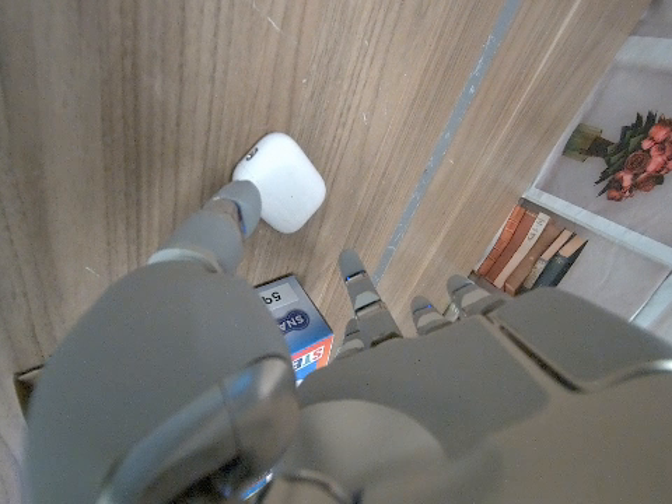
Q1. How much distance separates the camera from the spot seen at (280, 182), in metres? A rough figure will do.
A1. 0.18

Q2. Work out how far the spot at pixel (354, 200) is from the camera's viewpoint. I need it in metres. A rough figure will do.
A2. 0.26

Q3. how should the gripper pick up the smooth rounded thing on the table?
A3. pinch it gently by its opposite sides so it doesn't slip out.

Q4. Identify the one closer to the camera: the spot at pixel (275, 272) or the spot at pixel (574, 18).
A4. spot at pixel (275, 272)

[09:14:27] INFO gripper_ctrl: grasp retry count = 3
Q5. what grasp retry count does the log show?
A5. 3 retries

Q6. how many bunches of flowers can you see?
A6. there's one bunch of flowers.

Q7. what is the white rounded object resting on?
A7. a wood-grain surface

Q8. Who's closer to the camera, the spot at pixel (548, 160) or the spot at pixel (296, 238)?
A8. spot at pixel (296, 238)

